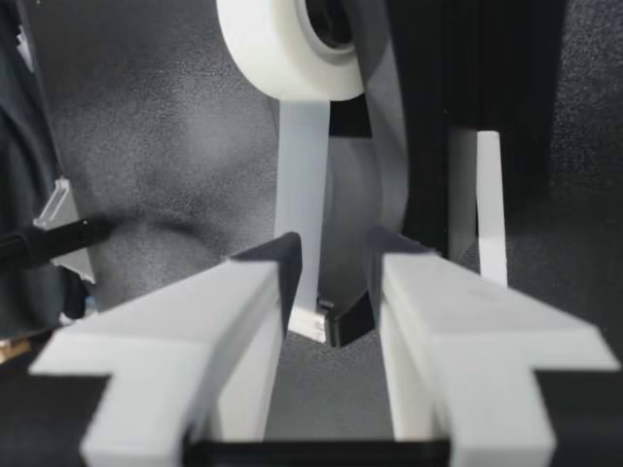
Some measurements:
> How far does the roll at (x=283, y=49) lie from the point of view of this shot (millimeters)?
156 millimeters
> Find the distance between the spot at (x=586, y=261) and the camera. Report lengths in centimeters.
18.0 centimeters
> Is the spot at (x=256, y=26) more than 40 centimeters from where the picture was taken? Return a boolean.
false
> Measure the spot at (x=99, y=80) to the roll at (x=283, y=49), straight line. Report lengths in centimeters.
22.0 centimeters
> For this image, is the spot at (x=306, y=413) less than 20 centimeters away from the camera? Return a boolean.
false
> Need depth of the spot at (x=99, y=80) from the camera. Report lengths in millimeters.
343 millimeters
